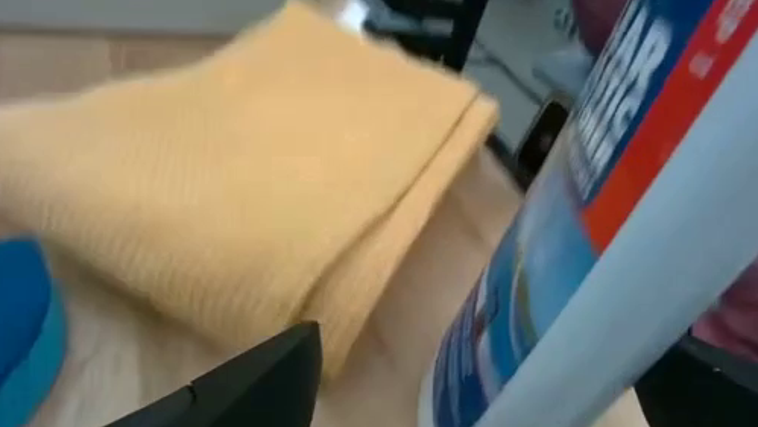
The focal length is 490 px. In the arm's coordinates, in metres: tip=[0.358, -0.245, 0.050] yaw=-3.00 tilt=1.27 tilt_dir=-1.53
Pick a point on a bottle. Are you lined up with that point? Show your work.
Bottle: at (649, 213)
Spot straight below the gripper: (470, 335)
Offset right in the image ≈ 0.007 m
Offset up in the image ≈ -0.017 m (measured parallel to the ground, though from here the point appears above the landing spot)
Image right, in the arm's axes = (cos(yaw), sin(yaw)) = (cos(-3.00), sin(-3.00)) = (-0.990, -0.141)
Image up, in the arm's axes = (-sin(yaw), cos(yaw)) = (0.141, -0.990)
Move = offset right × image right + offset up × image up = 0.007 × (-0.990, -0.141) + (-0.017) × (0.141, -0.990) = (-0.009, 0.016) m
New position = tip + move = (0.358, -0.245) + (-0.009, 0.016) = (0.349, -0.229) m
Distance to move = √((-0.009)² + 0.016²) = 0.018 m
Lined up (within 0.02 m)? 0.018 < 0.02, so yes
